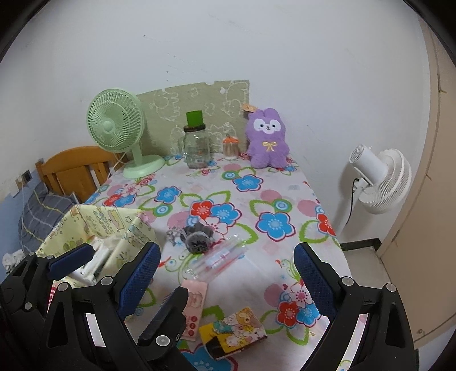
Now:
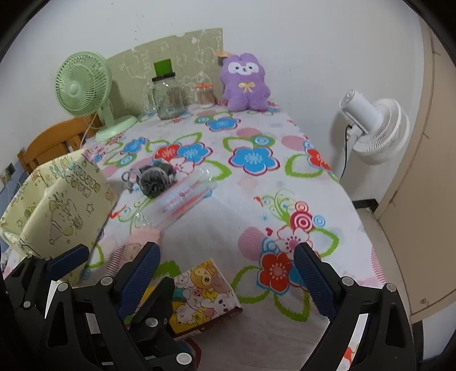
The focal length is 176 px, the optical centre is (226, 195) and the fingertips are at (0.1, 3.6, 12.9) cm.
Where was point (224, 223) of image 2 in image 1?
[254, 280]
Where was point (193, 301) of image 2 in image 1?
[238, 333]
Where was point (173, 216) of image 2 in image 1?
[217, 273]
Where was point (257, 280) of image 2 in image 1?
[276, 319]
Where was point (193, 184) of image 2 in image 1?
[231, 249]
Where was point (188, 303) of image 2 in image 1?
[234, 334]
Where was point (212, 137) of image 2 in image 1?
[240, 198]
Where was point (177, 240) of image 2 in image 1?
[220, 291]
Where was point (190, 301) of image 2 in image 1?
[235, 332]
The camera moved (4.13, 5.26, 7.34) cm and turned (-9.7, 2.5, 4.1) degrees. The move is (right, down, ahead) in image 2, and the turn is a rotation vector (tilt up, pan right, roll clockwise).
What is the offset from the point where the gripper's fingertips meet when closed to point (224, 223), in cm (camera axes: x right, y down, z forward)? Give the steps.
In image 1: (254, 280)
Lens distortion: too large to triangulate
Depth by eye ≈ 19.3 cm
Right of the camera = (x - centre x) × depth / focal length = (224 - 226) × 19.3 / 176 = -0.2 cm
Down from the camera = (y - centre y) × depth / focal length = (223 - 195) × 19.3 / 176 = 3.1 cm
Offset = (right, down, depth) - fingertips = (-0.2, 3.1, 19.3) - (0.1, 3.6, 12.9) = (-0.3, -0.5, 6.4) cm
Is that point where the fingertips would close? no
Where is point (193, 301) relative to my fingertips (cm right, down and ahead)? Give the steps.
In image 1: (238, 333)
Lens distortion: too large to triangulate
Depth by eye ≈ 11.2 cm
Right of the camera ≈ -2.4 cm
Down from the camera ≈ 7.9 cm
Offset = (right, down, depth) - fingertips = (-2.4, 7.9, 11.2) - (0.1, 3.6, 12.9) = (-2.5, 4.3, -1.7) cm
Is that point where the fingertips would close? no
